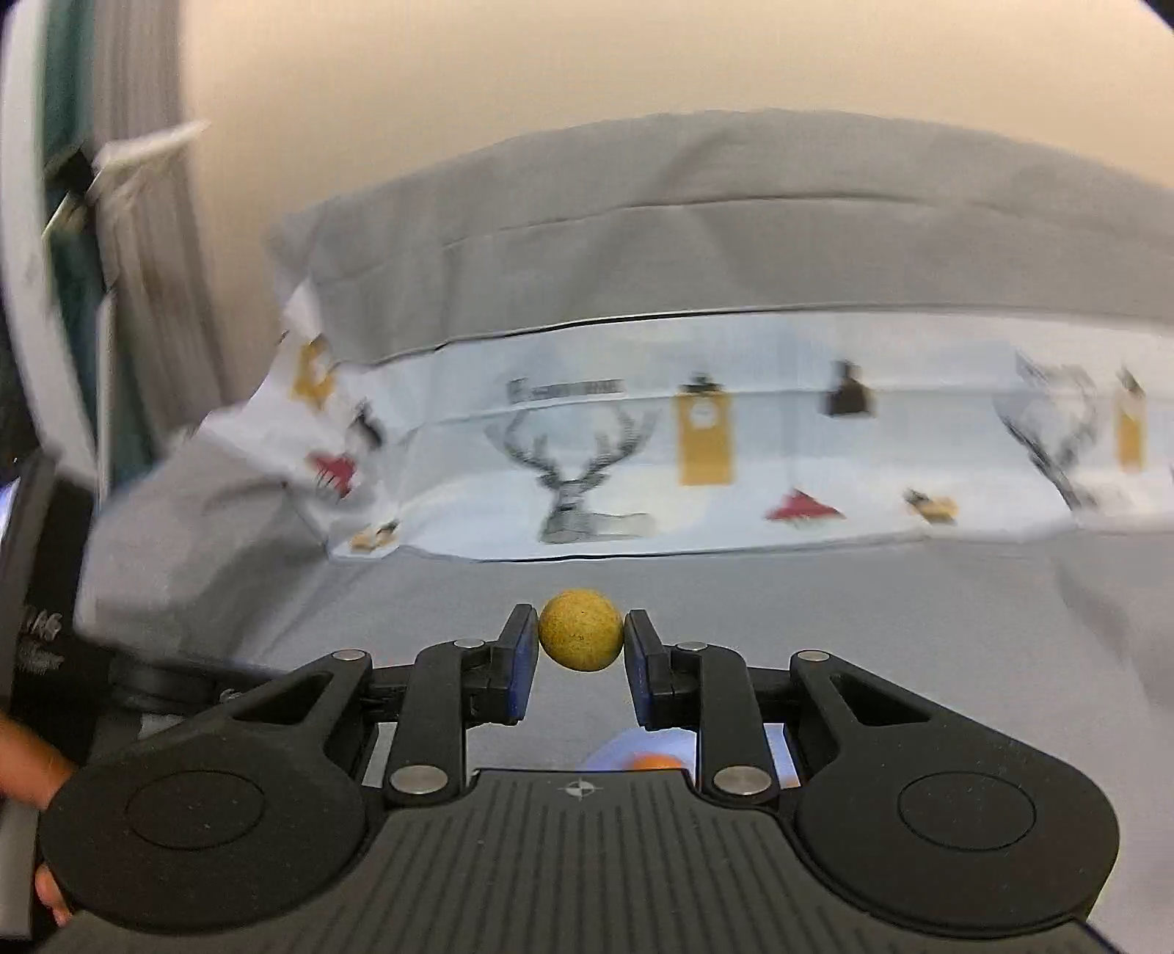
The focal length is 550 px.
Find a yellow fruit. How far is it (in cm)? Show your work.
Position in the image: (581, 630)
Opposite edges: (580, 588), (580, 671)
Span in the image = 671 - 588 = 83 px
Real span: about 2.2 cm
Distance from the camera = focal length * real span / span in the image = 550 * 2.2 / 83 = 14.6 cm
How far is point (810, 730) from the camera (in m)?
0.075
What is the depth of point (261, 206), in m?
0.799
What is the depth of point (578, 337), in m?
0.613
